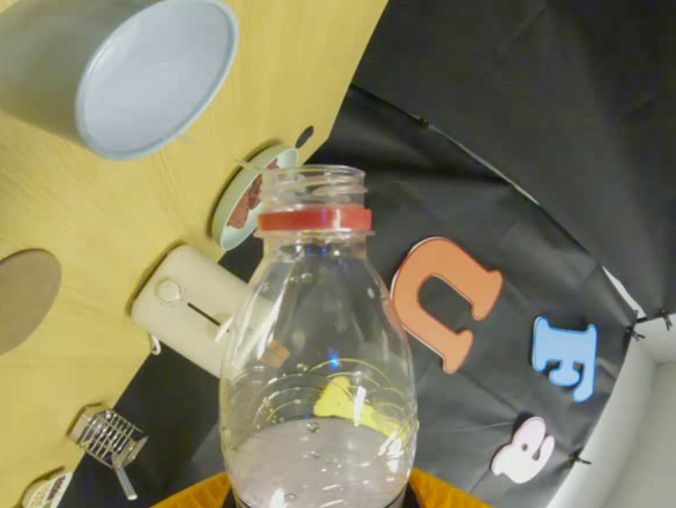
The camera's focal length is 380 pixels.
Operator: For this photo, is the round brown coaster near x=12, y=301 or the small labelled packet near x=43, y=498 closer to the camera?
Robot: The round brown coaster is nearer.
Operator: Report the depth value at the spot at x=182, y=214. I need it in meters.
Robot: 0.452m.
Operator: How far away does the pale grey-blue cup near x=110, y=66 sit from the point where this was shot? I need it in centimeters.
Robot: It's 9.7cm away.
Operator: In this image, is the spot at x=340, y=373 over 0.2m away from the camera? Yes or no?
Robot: No
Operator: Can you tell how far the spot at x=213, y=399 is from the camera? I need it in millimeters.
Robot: Roughly 687mm.
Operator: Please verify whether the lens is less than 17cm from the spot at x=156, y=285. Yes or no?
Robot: No
